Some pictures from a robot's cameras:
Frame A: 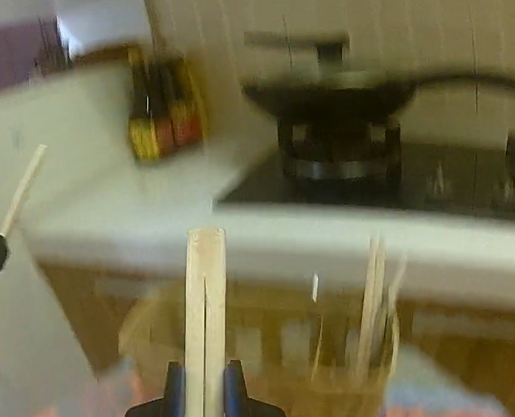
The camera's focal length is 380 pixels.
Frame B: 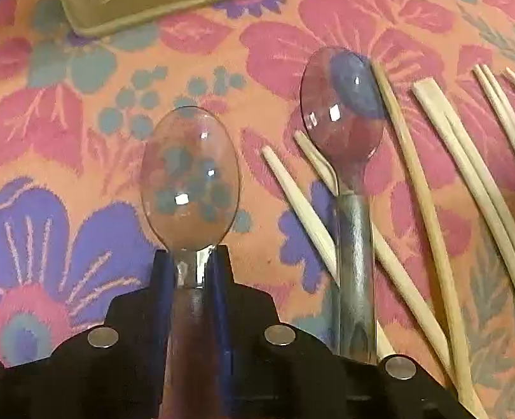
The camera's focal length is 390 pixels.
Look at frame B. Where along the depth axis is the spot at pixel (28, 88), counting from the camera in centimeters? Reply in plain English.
It's 15.1 cm away.
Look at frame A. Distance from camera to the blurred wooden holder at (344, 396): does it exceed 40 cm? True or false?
False
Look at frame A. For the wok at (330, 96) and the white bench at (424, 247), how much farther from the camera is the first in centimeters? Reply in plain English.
The gap is 14.6 cm.
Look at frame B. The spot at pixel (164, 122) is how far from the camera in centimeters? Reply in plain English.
Close to 14.8 cm.
